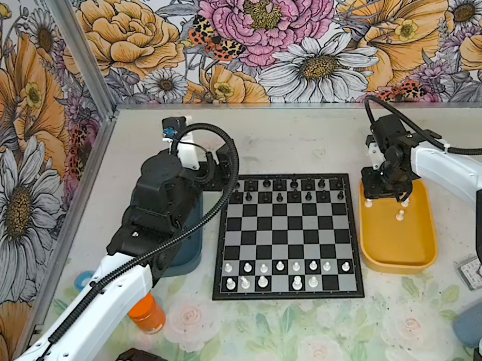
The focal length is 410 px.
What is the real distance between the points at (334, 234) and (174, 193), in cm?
46.8
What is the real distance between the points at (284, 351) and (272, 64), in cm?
72.3
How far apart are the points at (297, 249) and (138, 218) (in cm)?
41.9
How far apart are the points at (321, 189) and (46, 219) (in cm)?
65.4
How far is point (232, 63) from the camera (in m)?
1.157
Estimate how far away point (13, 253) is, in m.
0.849
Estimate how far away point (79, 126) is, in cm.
112.2
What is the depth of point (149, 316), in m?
0.773
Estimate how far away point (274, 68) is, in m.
1.177
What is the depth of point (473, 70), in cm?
118.3
